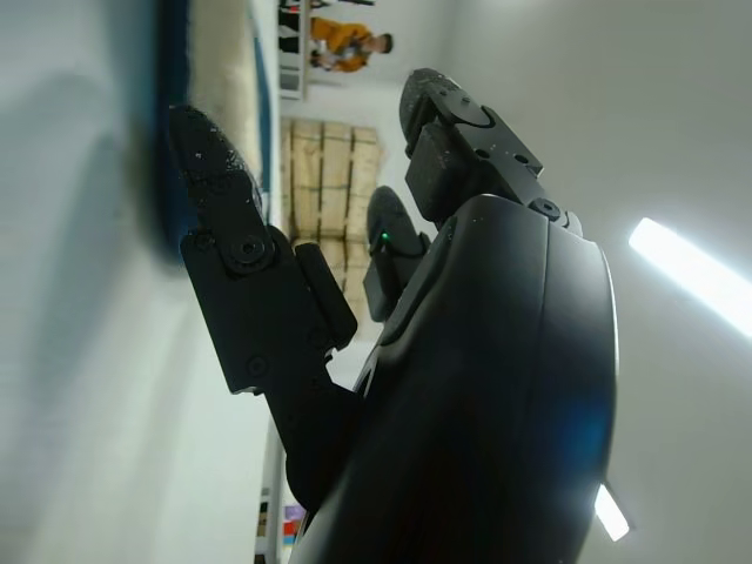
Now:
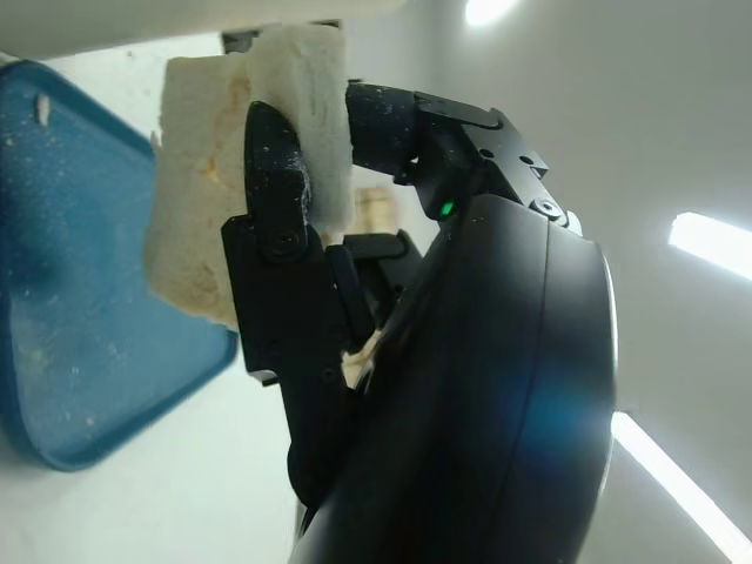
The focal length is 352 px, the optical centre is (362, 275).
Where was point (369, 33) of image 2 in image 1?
out of view
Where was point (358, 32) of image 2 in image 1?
out of view
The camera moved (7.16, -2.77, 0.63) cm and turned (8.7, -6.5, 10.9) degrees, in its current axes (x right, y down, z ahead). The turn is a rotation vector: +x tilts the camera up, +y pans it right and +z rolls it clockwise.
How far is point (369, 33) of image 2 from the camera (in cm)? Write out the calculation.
In image 1: out of view, so can't triangulate
Depth ~ 449.1 cm
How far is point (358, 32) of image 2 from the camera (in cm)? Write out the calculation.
In image 1: out of view, so can't triangulate
Depth ~ 445.4 cm
